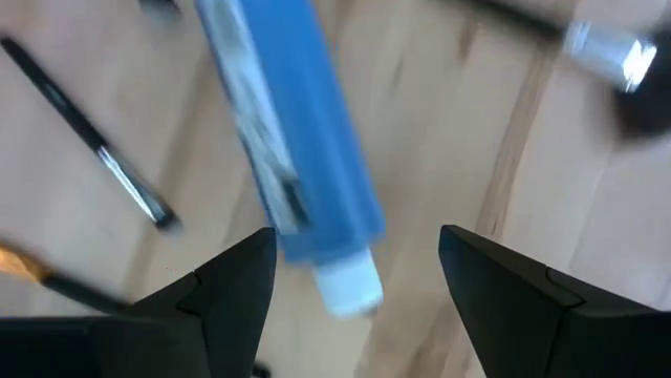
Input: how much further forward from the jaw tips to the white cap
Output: 2.2 cm along the approach axis.
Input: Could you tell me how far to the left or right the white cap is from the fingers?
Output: Maybe 0.5 cm to the left.
